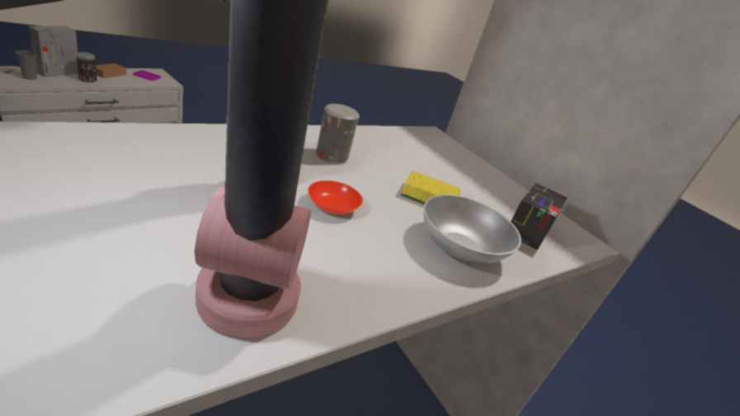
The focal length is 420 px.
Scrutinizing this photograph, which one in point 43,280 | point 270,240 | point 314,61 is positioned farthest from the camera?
point 43,280

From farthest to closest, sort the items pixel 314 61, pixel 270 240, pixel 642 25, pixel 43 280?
pixel 642 25 → pixel 43 280 → pixel 270 240 → pixel 314 61

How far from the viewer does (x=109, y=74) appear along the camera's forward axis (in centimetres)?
199.3

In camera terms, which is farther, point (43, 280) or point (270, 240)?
point (43, 280)

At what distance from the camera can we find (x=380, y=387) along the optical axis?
149.4cm

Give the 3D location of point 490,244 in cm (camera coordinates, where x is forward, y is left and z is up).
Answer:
(75.7, -22.0, -6.7)

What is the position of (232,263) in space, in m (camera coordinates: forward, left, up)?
(0.432, 0.143, -0.058)

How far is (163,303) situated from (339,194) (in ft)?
1.23

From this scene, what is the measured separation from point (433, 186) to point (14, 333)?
676 millimetres

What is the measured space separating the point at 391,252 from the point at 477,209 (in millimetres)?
217

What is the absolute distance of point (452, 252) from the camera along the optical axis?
2.216 ft

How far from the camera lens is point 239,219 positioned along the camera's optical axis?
41.1 centimetres

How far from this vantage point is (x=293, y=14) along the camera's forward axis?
11.56 inches

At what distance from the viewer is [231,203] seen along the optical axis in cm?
40.6

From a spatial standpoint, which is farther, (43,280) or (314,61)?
(43,280)

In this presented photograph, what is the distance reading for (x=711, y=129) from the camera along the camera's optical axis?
787mm

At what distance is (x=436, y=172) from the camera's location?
1.00 m

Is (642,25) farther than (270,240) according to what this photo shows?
Yes

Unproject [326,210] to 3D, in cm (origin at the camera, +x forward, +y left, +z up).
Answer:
(70.6, 7.4, -0.4)

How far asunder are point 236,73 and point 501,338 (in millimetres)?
1160

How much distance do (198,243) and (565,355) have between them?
189.8cm

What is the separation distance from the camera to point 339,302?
1.825 ft

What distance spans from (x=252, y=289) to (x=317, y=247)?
0.19m
